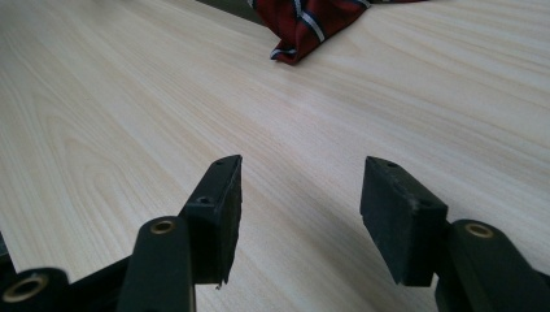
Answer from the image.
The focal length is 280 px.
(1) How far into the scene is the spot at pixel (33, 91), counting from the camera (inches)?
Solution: I'd estimate 10.3 inches.
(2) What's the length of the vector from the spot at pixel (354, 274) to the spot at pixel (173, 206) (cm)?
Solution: Roughly 10.6 centimetres in a straight line.
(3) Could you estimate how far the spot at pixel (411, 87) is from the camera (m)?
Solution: I'd say 0.154 metres.
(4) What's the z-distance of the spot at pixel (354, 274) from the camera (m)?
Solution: 0.124 metres, roughly.
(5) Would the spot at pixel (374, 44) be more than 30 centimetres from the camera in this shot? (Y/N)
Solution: N
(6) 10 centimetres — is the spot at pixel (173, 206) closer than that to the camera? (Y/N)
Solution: N
